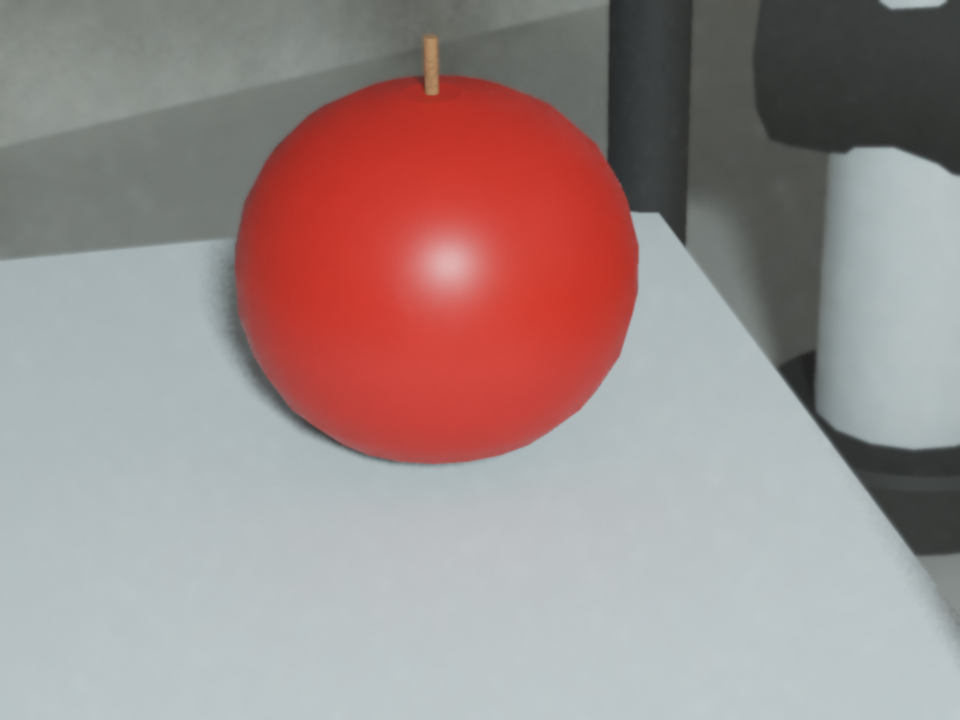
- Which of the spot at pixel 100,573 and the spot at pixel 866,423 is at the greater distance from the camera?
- the spot at pixel 866,423
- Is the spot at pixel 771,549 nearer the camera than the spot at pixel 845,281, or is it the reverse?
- the spot at pixel 771,549
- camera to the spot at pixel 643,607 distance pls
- 351 mm
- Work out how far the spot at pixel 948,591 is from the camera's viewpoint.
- 800 mm
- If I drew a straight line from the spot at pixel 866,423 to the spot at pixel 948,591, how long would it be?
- 73 mm
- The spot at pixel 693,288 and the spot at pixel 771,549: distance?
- 107 mm
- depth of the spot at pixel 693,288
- 462 mm
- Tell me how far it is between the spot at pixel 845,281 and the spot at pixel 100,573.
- 499 mm
